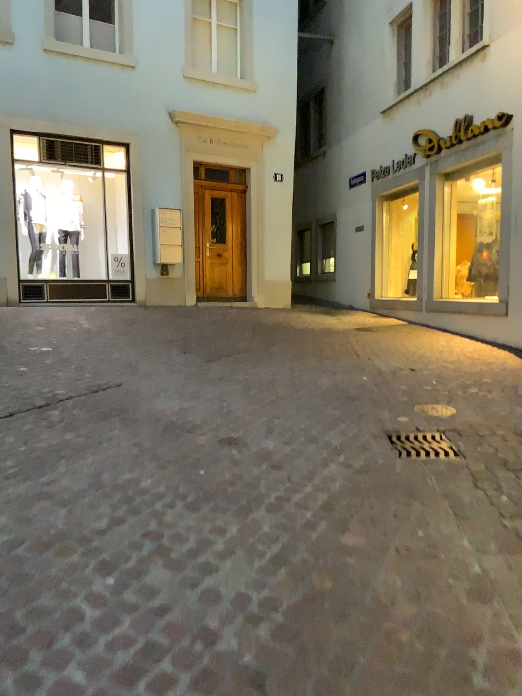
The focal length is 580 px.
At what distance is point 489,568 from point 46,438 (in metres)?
2.45

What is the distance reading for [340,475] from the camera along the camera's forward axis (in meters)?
3.05

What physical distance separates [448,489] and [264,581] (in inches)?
50.2

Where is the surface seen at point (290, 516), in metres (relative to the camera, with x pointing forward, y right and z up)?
(2.57, 0.14, -0.79)

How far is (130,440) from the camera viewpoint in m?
3.41

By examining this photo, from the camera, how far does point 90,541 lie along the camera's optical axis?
2.27 metres

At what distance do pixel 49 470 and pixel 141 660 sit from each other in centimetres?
147

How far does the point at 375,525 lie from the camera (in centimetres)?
253

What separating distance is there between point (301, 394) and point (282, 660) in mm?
3117

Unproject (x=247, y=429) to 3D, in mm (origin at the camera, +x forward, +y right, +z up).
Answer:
(3730, -81, -578)

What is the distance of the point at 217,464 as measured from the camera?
3119 mm

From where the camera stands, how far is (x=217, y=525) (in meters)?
2.47

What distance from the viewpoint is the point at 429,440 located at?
12.0 ft

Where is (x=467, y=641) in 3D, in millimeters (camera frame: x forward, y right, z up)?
(1808, 652, -945)

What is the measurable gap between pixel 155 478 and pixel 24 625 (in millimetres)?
1154

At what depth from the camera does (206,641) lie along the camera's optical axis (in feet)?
5.75

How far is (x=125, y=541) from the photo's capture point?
229 centimetres
